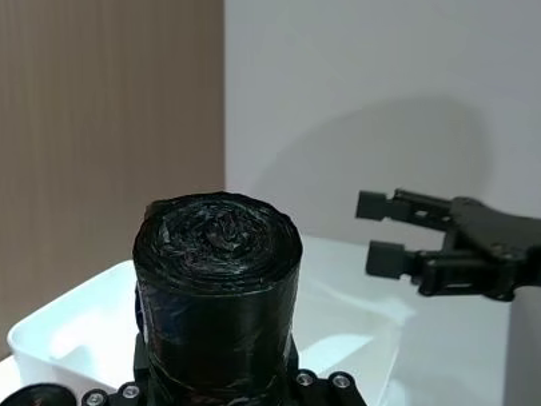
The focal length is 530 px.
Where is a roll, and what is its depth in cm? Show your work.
Pixel: (215, 257)
Edge pixels: (143, 330), (292, 317)
Size in pixels = √((292 - 143)² + (330 - 317)²) = 150 px
True size ≈ 4.2 cm
Depth = focal length · true size / size in pixels = 530 · 4.2 / 150 = 14.8 cm
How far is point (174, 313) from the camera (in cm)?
13.8
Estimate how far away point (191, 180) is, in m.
0.914
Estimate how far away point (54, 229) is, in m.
0.657
